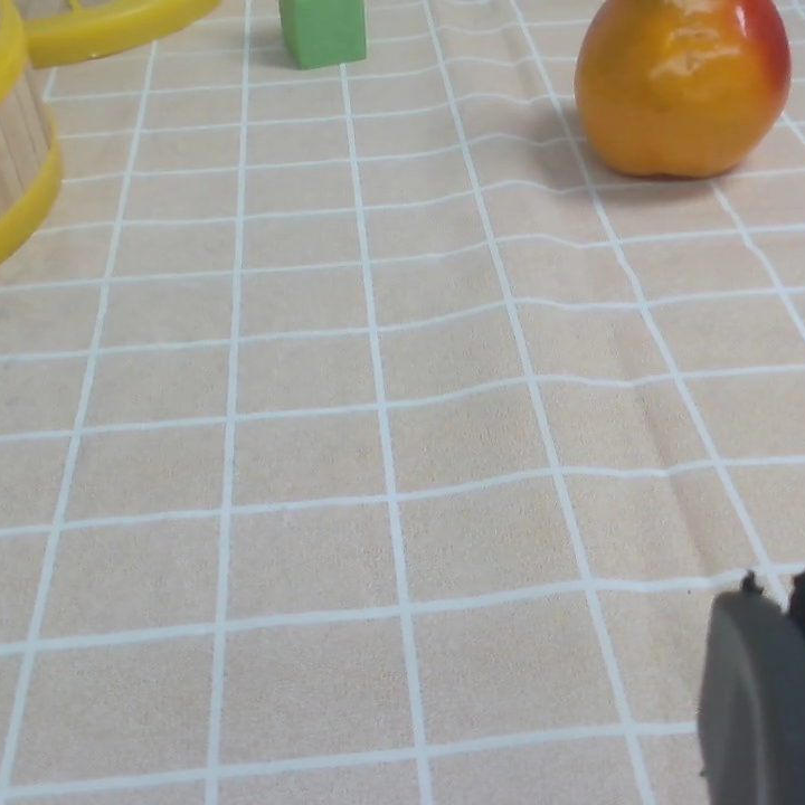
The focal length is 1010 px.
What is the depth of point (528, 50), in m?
0.512
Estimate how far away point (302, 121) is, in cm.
47.4
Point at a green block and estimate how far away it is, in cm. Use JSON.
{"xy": [328, 40], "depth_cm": 50.9}
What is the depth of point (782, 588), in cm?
26.2
